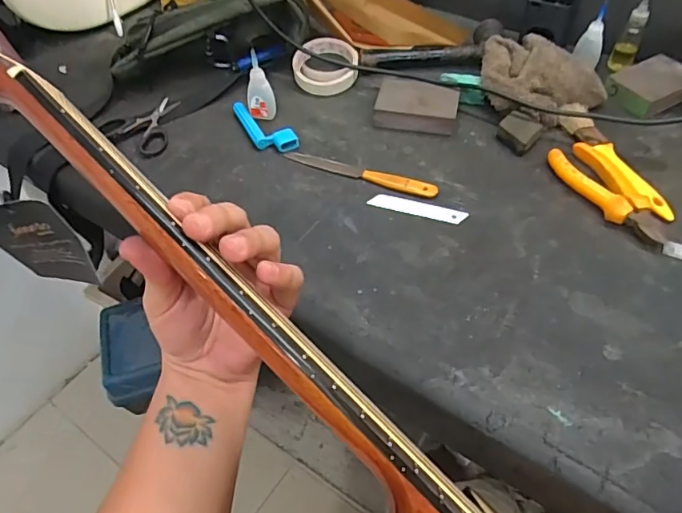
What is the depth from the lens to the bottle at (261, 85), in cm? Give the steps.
Opposite edges: (253, 48), (262, 120)
True size across the view ≈ 8.8 cm
Size in the image = √((262 − 253)² + (120 − 48)²) = 73 px
Focal length ≈ 500 px
Distance = focal length × true size / size in the image = 500 × 8.8 / 73 = 60.3 cm
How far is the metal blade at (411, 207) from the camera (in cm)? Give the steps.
Opposite edges: (371, 198), (464, 219)
True size across the view ≈ 10.2 cm
Size in the image = √((464 − 371)² + (219 − 198)²) = 95 px
Distance = focal length × true size / size in the image = 500 × 10.2 / 95 = 53.7 cm
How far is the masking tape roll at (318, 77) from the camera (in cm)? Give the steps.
Opposite edges: (291, 63), (358, 63)
True size across the view ≈ 9.1 cm
Size in the image = 358 − 291 = 67 px
Distance = focal length × true size / size in the image = 500 × 9.1 / 67 = 67.9 cm
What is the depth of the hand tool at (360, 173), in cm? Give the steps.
Opposite edges: (283, 155), (439, 193)
True size across the view ≈ 18.0 cm
Size in the image = √((439 − 283)² + (193 − 155)²) = 161 px
Distance = focal length × true size / size in the image = 500 × 18.0 / 161 = 55.9 cm
